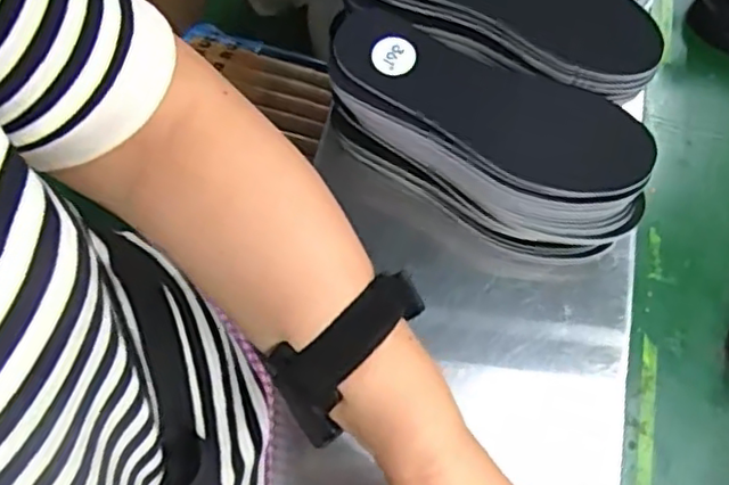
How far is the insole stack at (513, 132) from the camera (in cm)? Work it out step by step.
Edges: (333, 87), (644, 210)
Actual size: about 22.5 cm
Apparent size = sqrt((644 - 333)^2 + (210 - 87)^2) = 334 px
Focal length: about 710 px
Distance = focal length * actual size / apparent size = 710 * 22.5 / 334 = 47.8 cm
